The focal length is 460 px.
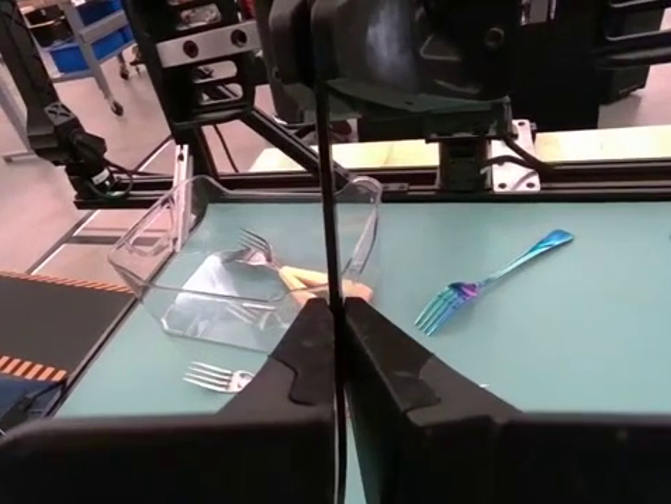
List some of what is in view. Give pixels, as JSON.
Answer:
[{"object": "thin black utensil", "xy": [325, 183]}]

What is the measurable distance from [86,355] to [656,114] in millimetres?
2946

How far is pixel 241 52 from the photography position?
17.1 cm

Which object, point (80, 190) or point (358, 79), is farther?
point (80, 190)

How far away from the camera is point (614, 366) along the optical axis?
1.264 feet

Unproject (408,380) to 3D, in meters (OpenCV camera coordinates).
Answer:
(0.011, 0.019, 0.069)

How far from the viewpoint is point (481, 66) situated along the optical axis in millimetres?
134

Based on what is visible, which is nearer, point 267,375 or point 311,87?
point 267,375

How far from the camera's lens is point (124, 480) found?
35mm

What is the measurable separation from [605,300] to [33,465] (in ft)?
1.598

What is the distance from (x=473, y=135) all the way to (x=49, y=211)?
2419 mm

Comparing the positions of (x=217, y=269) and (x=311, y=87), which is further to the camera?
(x=217, y=269)

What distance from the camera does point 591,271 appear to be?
47.2 centimetres

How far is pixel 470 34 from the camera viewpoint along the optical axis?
13.0 cm

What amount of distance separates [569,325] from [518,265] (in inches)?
3.47

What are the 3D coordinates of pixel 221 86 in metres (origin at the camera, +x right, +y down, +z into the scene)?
(-0.046, -0.066, 0.180)

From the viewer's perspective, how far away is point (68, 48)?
2831 mm

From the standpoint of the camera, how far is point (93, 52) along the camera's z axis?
110.27 inches
